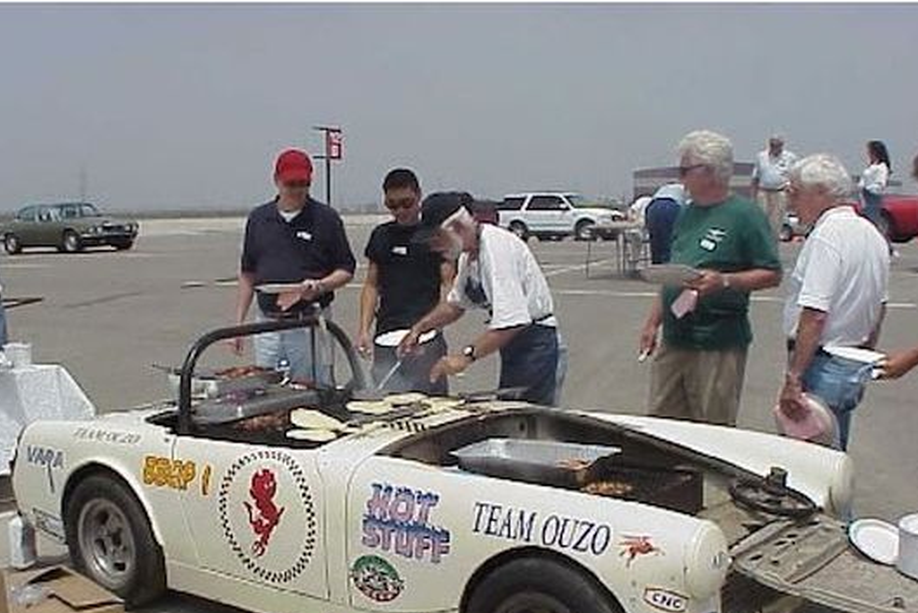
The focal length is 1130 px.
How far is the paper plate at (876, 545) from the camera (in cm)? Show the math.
Opposite edges: (848, 538), (899, 538)
Real size ≈ 15.5 cm
Size in pixels = 899 − 848 = 51 px
Depth = focal length × real size ÷ size in pixels = 1130 × 15.5 ÷ 51 = 343.4 cm
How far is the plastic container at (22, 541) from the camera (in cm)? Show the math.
Opposite edges: (18, 514), (23, 569)
Real size ≈ 24.5 cm
Size in pixels = √((23 − 18)² + (569 − 514)²) = 55 px
Depth = focal length × real size ÷ size in pixels = 1130 × 24.5 ÷ 55 = 503.4 cm
